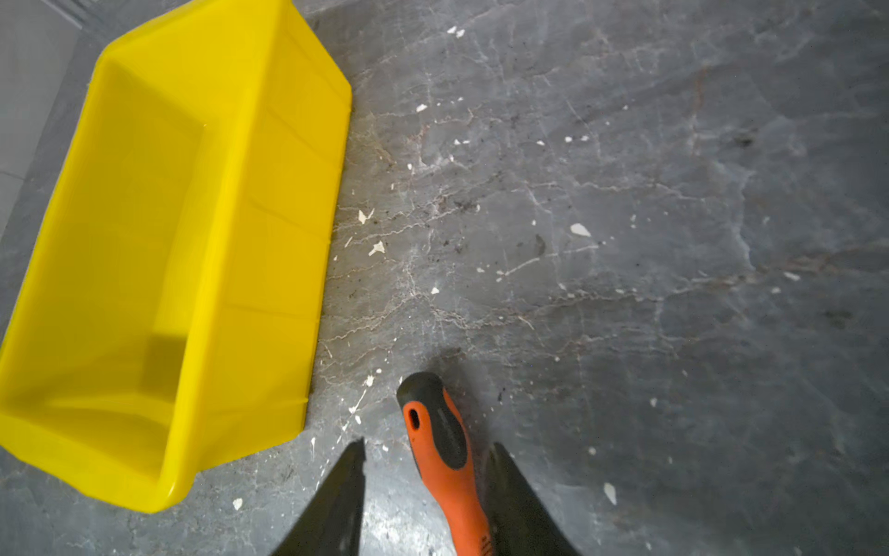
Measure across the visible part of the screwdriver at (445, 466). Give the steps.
True span ~ 2.2 cm
Edges: (420, 474), (472, 459)
Span in the image = sqrt((472 - 420)**2 + (474 - 459)**2) = 54 px
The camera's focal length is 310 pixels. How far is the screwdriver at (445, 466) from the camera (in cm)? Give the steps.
Distance from the camera = focal length * true span / span in the image = 310 * 2.2 / 54 = 12.6 cm
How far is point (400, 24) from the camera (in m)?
0.22
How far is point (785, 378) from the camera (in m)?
0.11
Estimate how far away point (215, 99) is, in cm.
25.1
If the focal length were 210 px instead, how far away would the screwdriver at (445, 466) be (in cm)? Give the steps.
Distance from the camera = focal length * true span / span in the image = 210 * 2.2 / 54 = 8.6 cm
